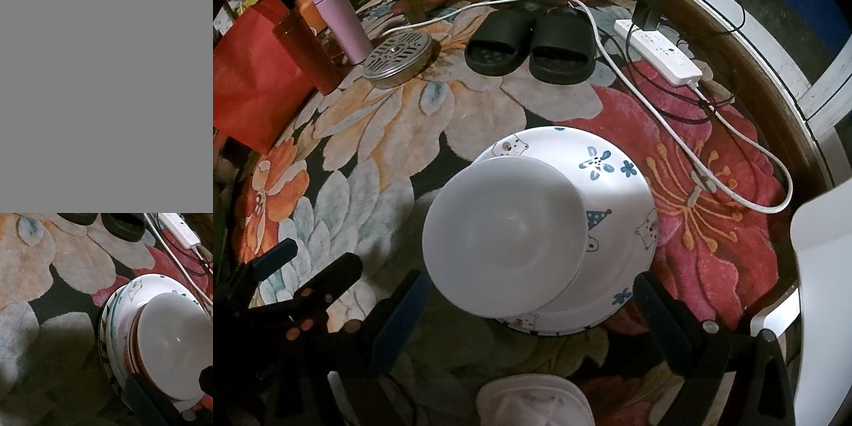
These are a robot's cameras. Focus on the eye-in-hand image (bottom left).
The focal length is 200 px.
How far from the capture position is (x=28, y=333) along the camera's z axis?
0.226 meters

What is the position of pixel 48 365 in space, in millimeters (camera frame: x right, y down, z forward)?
(-65, 54, 223)

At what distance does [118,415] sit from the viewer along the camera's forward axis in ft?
0.785

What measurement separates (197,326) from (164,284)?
101mm

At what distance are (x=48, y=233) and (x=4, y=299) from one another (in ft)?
0.473

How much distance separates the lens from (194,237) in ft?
1.645

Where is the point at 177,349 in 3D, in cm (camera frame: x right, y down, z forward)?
(7.3, 2.9, 19.5)

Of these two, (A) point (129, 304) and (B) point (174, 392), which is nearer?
(B) point (174, 392)

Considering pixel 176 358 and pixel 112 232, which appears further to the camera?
pixel 112 232

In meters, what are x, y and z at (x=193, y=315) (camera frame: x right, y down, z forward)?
(0.098, -0.004, 0.213)

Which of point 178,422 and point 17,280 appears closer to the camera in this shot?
point 178,422

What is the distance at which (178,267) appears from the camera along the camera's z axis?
43.1 cm

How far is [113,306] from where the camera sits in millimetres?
229

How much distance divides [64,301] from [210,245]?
579 millimetres

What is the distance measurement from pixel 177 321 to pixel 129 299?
8.4 centimetres

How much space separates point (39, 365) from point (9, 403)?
0.056m

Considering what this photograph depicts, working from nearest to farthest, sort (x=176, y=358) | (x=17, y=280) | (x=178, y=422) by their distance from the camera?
(x=178, y=422), (x=176, y=358), (x=17, y=280)

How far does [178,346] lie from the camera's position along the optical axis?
198 millimetres

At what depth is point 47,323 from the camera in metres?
0.242

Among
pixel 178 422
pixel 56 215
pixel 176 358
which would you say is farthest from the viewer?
pixel 56 215

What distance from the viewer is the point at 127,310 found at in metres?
0.262

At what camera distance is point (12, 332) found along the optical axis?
0.711 feet

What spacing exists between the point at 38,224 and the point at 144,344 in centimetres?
26.4
